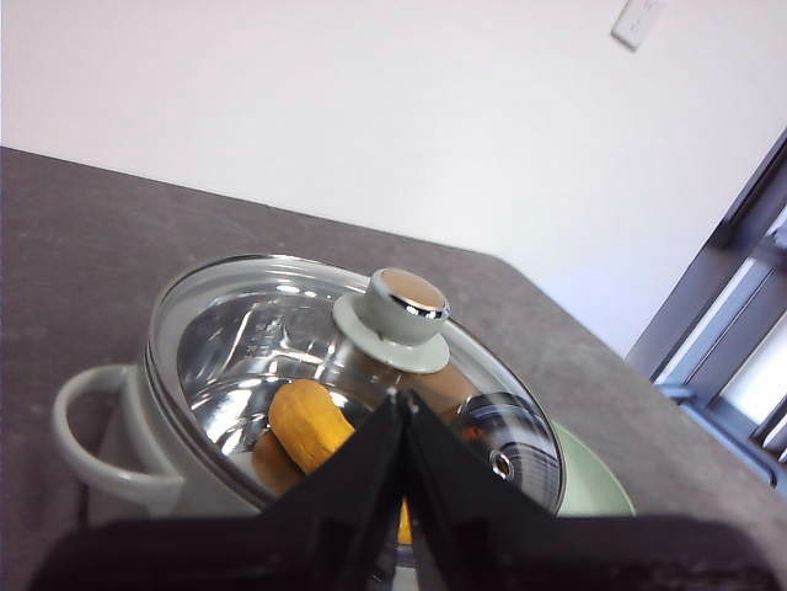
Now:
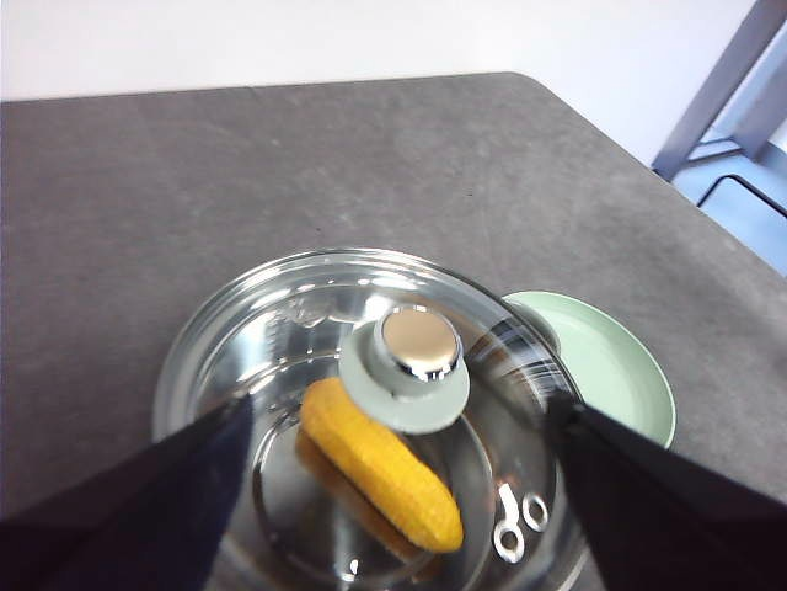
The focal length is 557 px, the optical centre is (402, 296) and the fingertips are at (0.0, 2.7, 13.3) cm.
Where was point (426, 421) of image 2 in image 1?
[407, 363]
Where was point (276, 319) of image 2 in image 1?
[266, 323]
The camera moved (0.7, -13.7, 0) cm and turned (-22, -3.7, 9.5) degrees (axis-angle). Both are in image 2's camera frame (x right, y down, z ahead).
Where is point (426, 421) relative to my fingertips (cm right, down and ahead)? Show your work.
Same point in image 1: (407, 363)
Lens distortion: small
With the camera's turn undone = (407, 363) rotated by (22, 3.7, -9.5) degrees = (437, 141)
Disparity in y = 141 - 421 = -280 px
Pixels from centre = 141 - 296 = -155 px
Depth = (focal length * move down - pixels from centre * move ahead) / disparity = (557 * (-13.7) - (-155) * 0) / (-280) = (-7630.9 - 0) / (-280) = -7630.9 / (-280) = 27.3 cm
Right of the camera = (x - centre x) * depth / focal length = (426 - 402) * 27.3 / 557 = 1.2 cm
Down from the camera = (y - centre y) * depth / focal length = (421 - 296) * 27.3 / 557 = 6.1 cm
Offset = (right, down, depth) - fingertips = (1.2, 6.1, 27.3) - (0.0, 2.7, 13.3) = (1.2, 3.4, 14.0) cm
Would closing now pinch that exact spot? no
